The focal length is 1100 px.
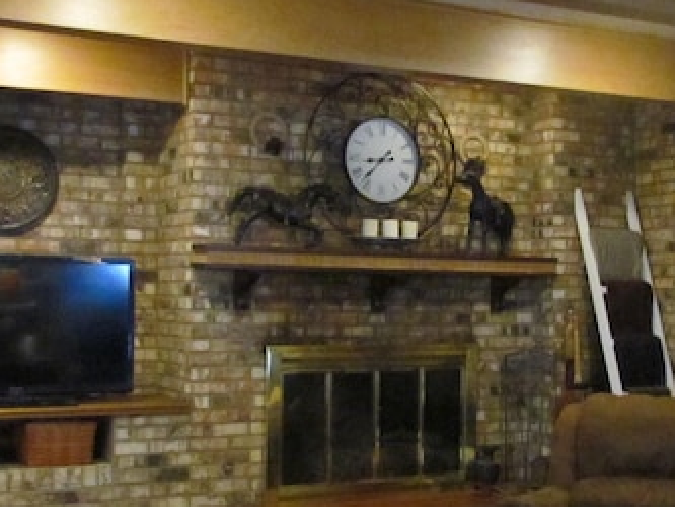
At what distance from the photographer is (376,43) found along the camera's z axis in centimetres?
449

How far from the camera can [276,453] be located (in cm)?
545

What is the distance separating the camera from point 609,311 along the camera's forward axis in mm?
5823

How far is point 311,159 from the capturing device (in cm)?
563

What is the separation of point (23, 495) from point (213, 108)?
2011mm

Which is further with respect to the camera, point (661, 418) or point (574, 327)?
point (574, 327)

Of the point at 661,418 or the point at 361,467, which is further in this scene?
the point at 361,467

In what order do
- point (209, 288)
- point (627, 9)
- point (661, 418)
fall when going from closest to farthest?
point (627, 9) → point (661, 418) → point (209, 288)

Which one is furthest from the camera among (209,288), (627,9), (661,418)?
(209,288)

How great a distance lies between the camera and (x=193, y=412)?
17.4 feet

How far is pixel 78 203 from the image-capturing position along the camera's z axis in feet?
18.3

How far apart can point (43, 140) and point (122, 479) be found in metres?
1.70

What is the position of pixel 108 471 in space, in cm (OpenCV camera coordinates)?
(-107, 102, 517)

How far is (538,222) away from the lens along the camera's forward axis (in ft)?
19.8

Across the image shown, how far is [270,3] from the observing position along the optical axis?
429cm

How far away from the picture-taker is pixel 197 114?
536 centimetres

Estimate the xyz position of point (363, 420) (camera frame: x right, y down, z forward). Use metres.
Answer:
(0.14, 0.87, 5.69)

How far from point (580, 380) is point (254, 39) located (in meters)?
2.71

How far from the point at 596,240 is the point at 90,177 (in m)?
2.69

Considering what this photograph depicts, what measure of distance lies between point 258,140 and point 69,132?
3.09 ft

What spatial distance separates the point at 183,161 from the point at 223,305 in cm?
73

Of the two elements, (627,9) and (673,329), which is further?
(673,329)

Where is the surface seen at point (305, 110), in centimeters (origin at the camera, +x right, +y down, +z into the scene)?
(-16, -72, 562)
